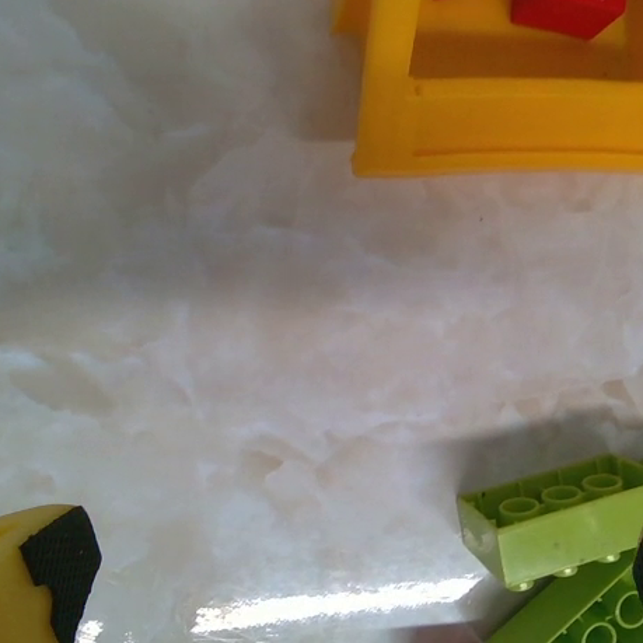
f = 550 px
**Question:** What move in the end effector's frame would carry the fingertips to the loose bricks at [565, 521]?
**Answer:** 6.3 cm to the right / 5.4 cm down / 5.9 cm forward

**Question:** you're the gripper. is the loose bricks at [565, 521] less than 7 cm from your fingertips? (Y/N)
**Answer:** N

